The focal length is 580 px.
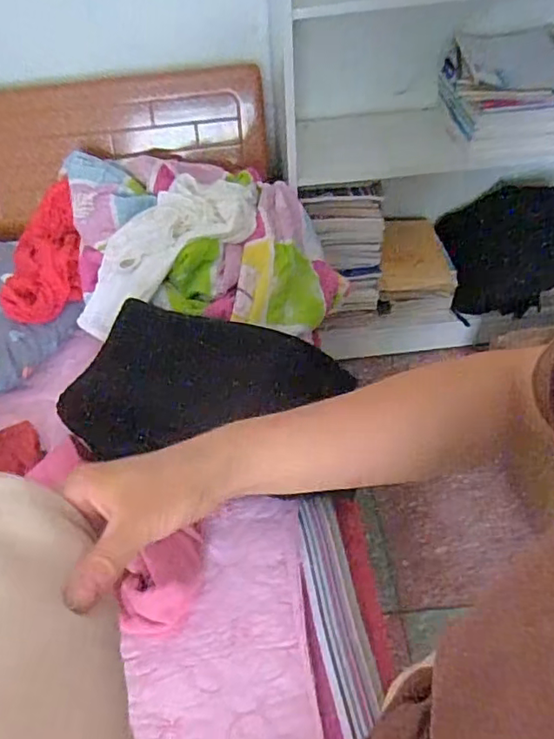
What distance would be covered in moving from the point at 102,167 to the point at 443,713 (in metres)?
1.296

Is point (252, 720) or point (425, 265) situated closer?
point (252, 720)

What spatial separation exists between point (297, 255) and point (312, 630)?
724 millimetres

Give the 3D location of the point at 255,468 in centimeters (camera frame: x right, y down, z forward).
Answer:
(-1.4, 6.2, 36.7)

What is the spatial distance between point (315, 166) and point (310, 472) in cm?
130.1

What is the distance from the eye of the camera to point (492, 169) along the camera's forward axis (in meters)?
1.414

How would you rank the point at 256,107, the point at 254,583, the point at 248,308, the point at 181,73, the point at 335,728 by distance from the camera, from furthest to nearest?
the point at 256,107 → the point at 181,73 → the point at 248,308 → the point at 254,583 → the point at 335,728

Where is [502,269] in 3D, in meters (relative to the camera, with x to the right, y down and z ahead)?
(0.636, -0.285, 1.657)

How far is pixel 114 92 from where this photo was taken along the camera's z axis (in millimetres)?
1352

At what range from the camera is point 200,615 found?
0.835 metres

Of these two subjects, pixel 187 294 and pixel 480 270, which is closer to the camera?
pixel 187 294

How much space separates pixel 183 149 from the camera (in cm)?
148.5

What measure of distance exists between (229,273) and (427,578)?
801mm

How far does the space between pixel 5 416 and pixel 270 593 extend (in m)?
0.618

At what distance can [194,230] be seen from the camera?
114.8 cm

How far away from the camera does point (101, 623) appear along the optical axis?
30.0cm

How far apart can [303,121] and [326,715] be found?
133.1 cm

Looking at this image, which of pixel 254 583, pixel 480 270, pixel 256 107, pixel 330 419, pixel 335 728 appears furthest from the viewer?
pixel 480 270

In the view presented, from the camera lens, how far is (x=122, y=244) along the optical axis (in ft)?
3.664

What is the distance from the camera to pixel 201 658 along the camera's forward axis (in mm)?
802

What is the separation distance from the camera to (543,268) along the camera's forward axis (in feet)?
5.462

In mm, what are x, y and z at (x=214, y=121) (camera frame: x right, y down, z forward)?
(-159, -629, 1429)
